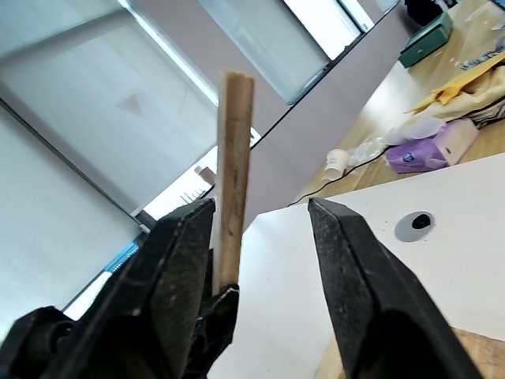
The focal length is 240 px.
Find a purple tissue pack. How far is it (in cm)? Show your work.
Location: (440, 150)
Edges: (428, 136), (442, 167)
Span in pixels = √((442 - 428)² + (167 - 136)²) = 34 px
Real span ≈ 5.9 cm
Distance = focal length × real span / span in pixels = 240 × 5.9 / 34 = 41.6 cm
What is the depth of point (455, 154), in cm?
40.7
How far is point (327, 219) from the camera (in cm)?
7.5
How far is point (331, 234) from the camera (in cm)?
7.2
